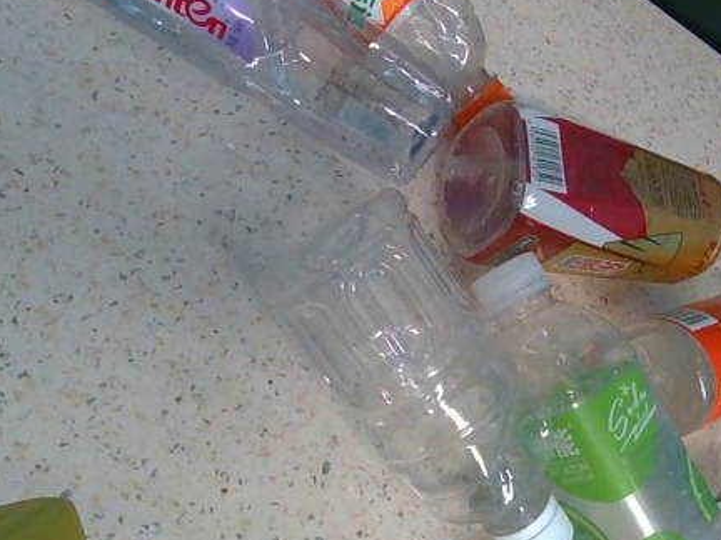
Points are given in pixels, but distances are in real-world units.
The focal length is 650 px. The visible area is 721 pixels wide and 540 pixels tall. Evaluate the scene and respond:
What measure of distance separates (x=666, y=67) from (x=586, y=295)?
21.4 cm

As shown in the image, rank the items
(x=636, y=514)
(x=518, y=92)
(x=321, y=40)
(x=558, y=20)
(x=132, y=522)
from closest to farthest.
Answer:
1. (x=132, y=522)
2. (x=636, y=514)
3. (x=321, y=40)
4. (x=518, y=92)
5. (x=558, y=20)

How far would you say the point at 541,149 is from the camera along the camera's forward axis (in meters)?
0.279

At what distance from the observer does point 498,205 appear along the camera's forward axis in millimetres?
281

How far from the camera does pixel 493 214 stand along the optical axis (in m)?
0.284

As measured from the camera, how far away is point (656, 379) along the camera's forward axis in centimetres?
28.0

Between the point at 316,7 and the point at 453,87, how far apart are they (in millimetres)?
76

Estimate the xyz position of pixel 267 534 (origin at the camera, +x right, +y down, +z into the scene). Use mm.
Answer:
(-35, 100, 243)

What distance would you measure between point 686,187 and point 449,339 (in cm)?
16.7

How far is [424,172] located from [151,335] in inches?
6.28

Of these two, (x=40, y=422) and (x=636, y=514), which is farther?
(x=636, y=514)

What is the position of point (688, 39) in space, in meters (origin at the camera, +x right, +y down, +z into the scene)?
(0.248, -0.175, 0.483)

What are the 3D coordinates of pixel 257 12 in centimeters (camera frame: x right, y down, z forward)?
(-4.0, -10.1, 26.2)

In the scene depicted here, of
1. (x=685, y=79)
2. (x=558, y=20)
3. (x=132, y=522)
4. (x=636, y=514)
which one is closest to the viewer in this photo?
(x=132, y=522)

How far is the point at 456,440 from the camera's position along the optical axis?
0.231 metres

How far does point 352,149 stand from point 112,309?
0.397 feet

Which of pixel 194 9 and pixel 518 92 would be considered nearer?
pixel 194 9

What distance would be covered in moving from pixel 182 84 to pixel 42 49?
5.6 cm

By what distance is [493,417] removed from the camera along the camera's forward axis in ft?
0.774

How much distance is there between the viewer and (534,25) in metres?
0.412

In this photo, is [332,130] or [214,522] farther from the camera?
[332,130]

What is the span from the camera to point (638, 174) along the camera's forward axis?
0.301 m

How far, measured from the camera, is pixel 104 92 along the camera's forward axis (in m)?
0.280
